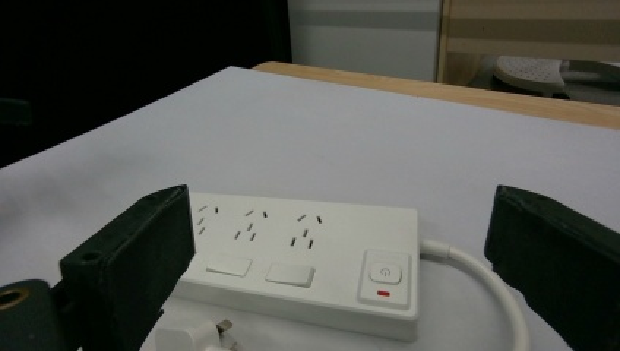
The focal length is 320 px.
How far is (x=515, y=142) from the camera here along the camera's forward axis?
1.029ft

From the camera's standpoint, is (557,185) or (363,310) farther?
(557,185)

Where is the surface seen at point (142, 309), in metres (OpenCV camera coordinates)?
(-0.036, 0.029, 0.069)

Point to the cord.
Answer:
(493,282)

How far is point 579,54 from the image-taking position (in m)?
1.140

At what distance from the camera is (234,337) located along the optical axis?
19.8 centimetres

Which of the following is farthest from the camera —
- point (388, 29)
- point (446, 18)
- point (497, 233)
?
point (388, 29)

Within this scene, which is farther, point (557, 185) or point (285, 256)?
point (557, 185)

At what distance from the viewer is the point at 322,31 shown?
160.0 cm

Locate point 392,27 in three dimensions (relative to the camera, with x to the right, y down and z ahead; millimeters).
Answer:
(373, -664, 1419)

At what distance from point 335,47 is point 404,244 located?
157.2 cm

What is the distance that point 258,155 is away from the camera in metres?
0.366

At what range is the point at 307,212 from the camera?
0.797 ft

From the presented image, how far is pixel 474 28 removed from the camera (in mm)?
1277

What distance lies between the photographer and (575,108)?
374mm

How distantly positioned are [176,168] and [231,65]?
3.773 ft

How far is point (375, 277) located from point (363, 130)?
0.219 m
